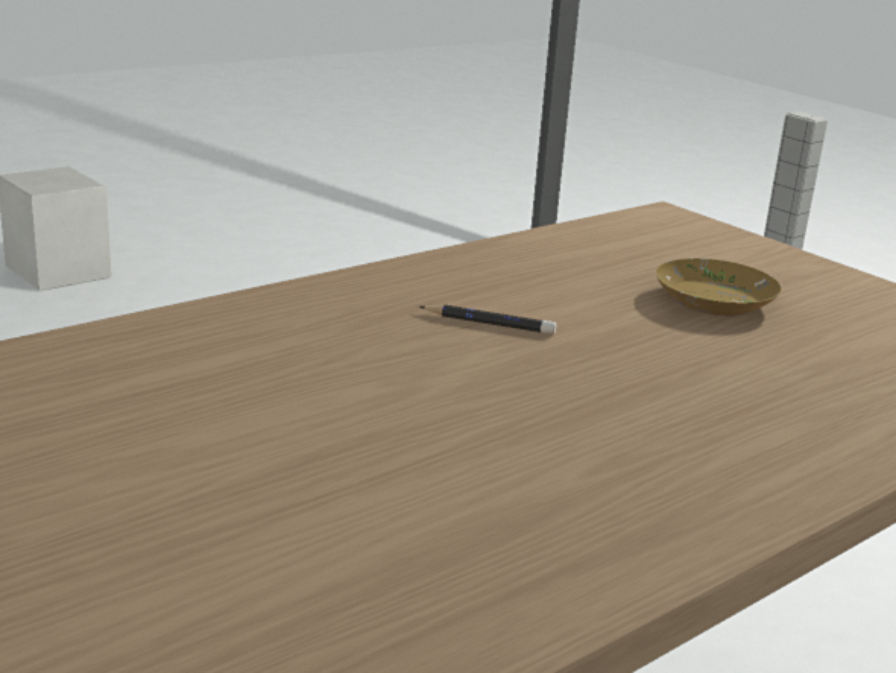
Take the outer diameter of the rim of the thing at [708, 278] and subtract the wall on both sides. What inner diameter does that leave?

0.111 m

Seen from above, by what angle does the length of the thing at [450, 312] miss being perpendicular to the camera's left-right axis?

76 degrees

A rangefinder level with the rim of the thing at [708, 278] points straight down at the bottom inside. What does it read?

0.016 m

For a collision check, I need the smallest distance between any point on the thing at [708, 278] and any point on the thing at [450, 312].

0.127 m

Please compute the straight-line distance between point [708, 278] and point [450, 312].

0.273 m

